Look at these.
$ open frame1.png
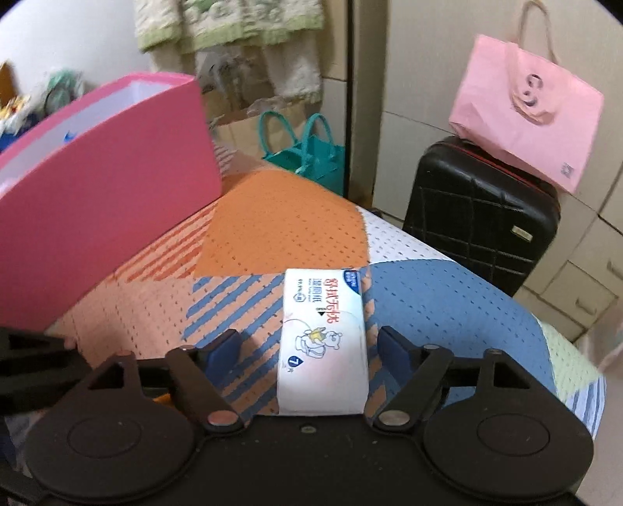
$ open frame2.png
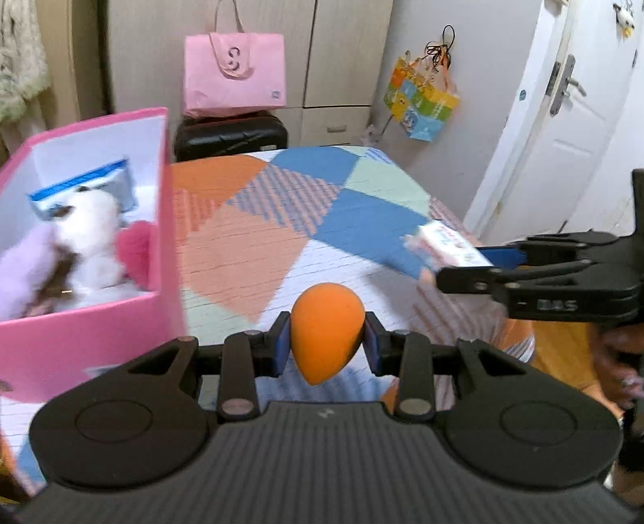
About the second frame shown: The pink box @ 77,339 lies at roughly 11.8 cm from the camera.
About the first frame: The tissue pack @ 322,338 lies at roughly 13.0 cm from the camera.
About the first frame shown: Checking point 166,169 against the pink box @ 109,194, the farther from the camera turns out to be point 166,169.
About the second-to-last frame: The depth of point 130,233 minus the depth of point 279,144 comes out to -73.8 cm.
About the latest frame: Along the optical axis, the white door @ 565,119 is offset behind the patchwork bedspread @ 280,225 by 36.8 cm.
